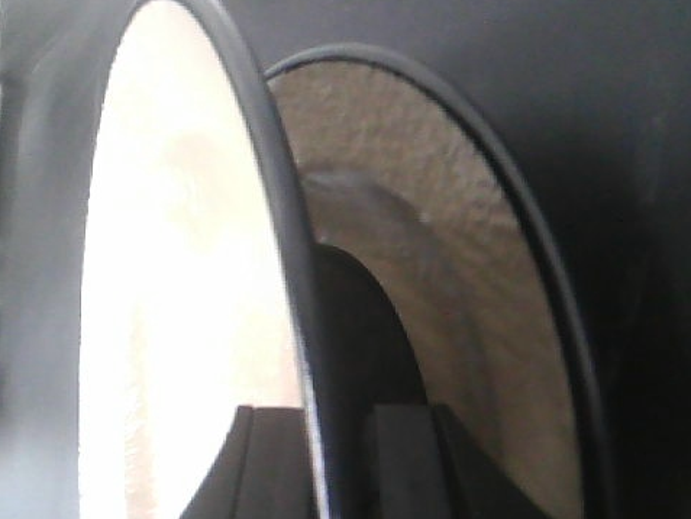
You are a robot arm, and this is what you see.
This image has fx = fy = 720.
In the depth comparison of the spot at pixel (7, 332) and the spot at pixel (529, 479), the closer one is the spot at pixel (529, 479).
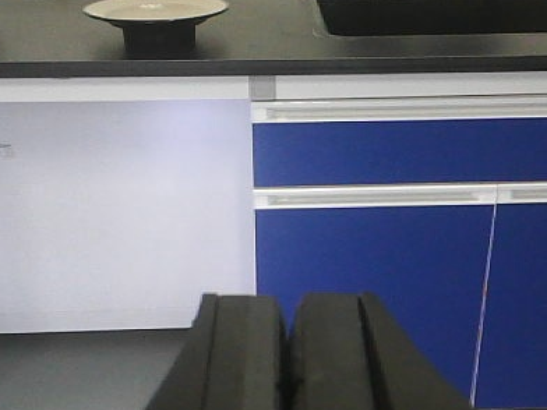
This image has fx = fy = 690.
In the depth comparison of the spot at pixel (383, 232) and the spot at pixel (129, 272), the closer one is the spot at pixel (383, 232).
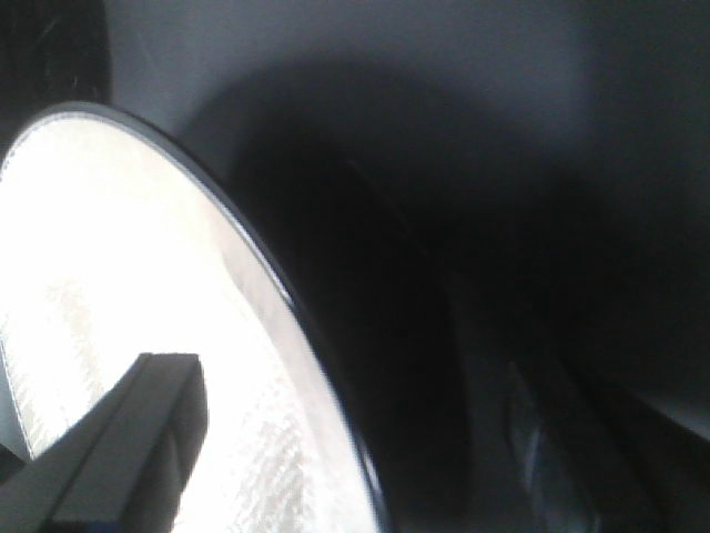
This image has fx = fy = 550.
In the depth comparison of the spot at pixel (516, 104) and the spot at pixel (60, 368), the closer one is the spot at pixel (516, 104).
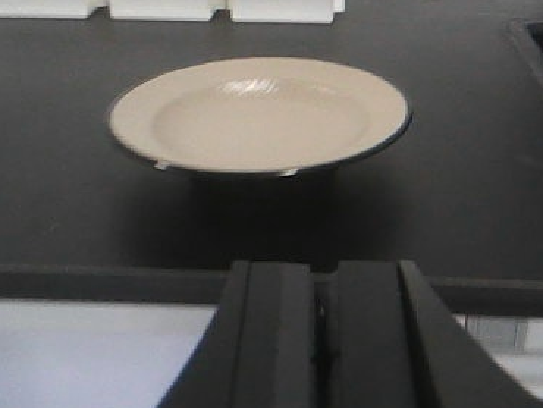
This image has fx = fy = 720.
In the depth comparison of the spot at pixel (116, 194) and the spot at pixel (74, 43), the closer one is the spot at pixel (116, 194).
